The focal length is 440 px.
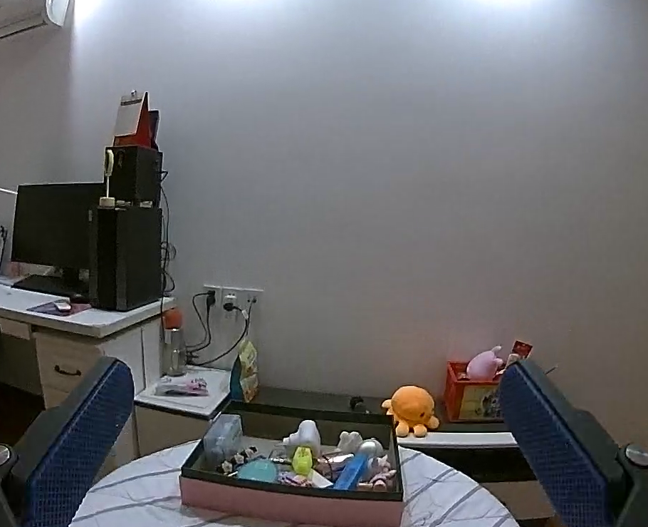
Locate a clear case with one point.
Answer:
(223,438)

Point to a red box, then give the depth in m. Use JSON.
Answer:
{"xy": [472, 395], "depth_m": 1.418}

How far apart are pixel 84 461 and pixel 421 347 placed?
5.373ft

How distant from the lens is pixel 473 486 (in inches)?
22.04

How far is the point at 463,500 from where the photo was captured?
0.523 metres

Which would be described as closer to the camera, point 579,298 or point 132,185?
point 132,185

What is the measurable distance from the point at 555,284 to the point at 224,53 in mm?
1641

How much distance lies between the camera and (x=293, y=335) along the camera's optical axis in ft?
5.582

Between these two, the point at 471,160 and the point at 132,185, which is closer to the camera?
the point at 132,185

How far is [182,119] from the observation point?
1.689 m

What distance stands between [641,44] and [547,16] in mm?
504

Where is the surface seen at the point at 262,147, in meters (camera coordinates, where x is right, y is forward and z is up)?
(-0.239, 1.656, 0.450)

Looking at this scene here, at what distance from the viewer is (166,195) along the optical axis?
172.0 centimetres

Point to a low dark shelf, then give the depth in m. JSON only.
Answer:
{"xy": [436, 427], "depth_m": 1.380}

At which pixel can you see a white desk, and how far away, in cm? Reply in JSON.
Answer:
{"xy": [59, 320], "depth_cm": 122.5}

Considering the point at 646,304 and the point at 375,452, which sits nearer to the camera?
the point at 375,452

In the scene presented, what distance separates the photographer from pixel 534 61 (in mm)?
1498

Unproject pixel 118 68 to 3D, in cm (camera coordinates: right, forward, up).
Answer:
(-94.2, 171.2, 88.1)

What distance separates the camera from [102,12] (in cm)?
170.6

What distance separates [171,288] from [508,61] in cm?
166.3

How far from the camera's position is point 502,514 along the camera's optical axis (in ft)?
1.585

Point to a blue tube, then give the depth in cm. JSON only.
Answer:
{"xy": [349, 471], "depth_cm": 54.0}
